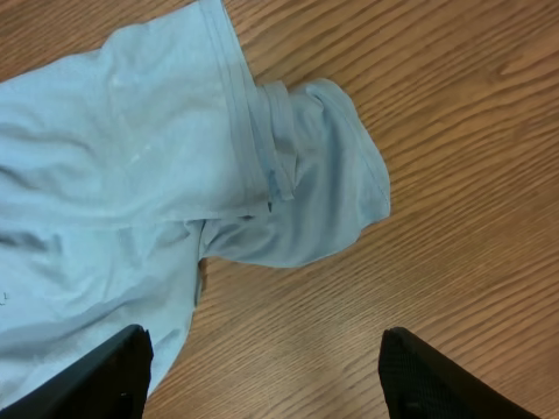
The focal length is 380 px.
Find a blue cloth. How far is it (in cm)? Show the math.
Pixel: (124, 167)
Edge pixels: (38, 69), (172, 362)
Size in the image = sqrt((172 - 38)**2 + (362 - 69)**2) = 322 px
Physical size ~ 25.3 cm
Depth = focal length * physical size / size in the image = 380 * 25.3 / 322 = 29.9 cm
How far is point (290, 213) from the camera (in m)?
0.304
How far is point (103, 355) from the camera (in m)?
0.074
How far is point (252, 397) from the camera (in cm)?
33.7
